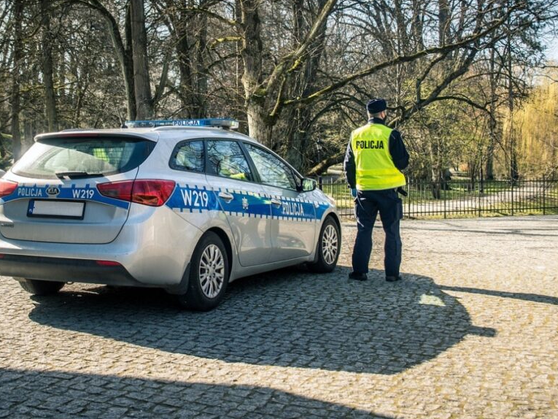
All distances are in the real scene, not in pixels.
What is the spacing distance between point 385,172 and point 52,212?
371cm

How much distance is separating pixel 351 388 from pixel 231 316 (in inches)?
86.2

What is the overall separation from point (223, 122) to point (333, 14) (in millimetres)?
11798

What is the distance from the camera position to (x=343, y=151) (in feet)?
78.6

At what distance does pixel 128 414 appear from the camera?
12.5 feet

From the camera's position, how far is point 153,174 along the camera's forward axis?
592cm

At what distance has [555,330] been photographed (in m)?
5.79

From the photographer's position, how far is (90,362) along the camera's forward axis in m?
4.78

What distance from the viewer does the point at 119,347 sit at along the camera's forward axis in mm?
5201

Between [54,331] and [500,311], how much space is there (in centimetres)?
398

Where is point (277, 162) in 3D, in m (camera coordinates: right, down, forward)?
(-0.02, -0.55, 8.17)

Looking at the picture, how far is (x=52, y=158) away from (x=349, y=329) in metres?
2.99

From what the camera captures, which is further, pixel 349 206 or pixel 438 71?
pixel 438 71

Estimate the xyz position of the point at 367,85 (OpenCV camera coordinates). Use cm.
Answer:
(295, -409, 2305)

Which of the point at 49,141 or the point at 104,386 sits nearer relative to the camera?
the point at 104,386

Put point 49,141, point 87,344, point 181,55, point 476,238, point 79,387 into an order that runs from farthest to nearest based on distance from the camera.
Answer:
point 181,55 → point 476,238 → point 49,141 → point 87,344 → point 79,387

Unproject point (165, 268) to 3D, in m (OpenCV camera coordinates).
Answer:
(-0.95, 0.49, 5.90)

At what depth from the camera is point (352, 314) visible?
249 inches

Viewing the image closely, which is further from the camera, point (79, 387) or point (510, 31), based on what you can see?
point (510, 31)

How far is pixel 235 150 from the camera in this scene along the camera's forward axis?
24.0ft

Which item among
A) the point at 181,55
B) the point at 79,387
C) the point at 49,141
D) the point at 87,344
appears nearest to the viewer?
the point at 79,387

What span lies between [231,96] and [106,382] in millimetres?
14847

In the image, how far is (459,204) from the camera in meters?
22.6
